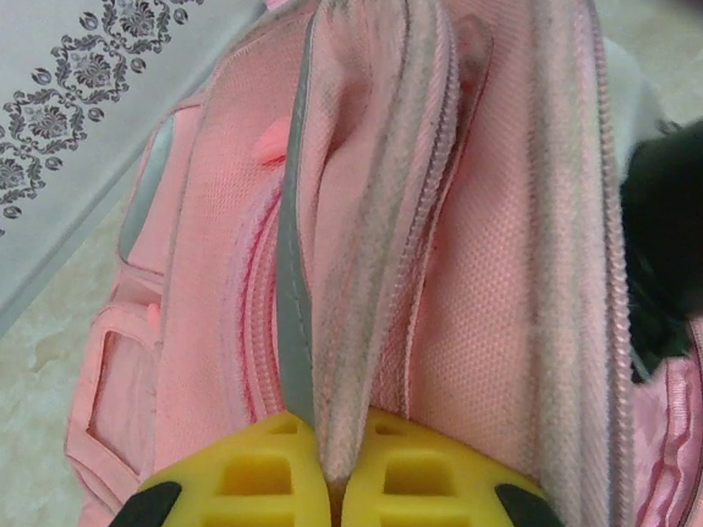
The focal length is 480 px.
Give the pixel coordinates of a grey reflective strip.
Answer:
(295, 276)

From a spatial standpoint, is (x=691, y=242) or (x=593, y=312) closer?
(x=593, y=312)

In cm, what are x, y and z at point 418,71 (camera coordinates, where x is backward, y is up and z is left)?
(-7.8, 3.1, -1.1)

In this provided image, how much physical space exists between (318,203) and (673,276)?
104 millimetres

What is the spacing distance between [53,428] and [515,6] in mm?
464

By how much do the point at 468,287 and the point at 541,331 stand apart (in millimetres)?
13

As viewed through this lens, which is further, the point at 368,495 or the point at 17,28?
the point at 17,28

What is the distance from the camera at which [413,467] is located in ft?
0.240

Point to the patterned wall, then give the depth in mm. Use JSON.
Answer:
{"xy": [60, 116], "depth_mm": 409}

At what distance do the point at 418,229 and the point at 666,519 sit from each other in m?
0.231

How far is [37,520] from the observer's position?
380 millimetres

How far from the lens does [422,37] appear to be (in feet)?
0.260

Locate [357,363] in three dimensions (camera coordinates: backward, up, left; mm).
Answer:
(-72, -15, -1)

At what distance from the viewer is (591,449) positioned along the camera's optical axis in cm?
6.8

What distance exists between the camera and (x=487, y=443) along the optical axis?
0.246 ft

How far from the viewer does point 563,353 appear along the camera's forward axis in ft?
0.228

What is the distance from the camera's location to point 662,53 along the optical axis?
1.061 feet

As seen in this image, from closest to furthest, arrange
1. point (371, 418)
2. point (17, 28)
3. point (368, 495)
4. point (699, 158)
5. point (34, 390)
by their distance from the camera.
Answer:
point (368, 495) → point (371, 418) → point (699, 158) → point (17, 28) → point (34, 390)

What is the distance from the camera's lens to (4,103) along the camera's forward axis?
372mm
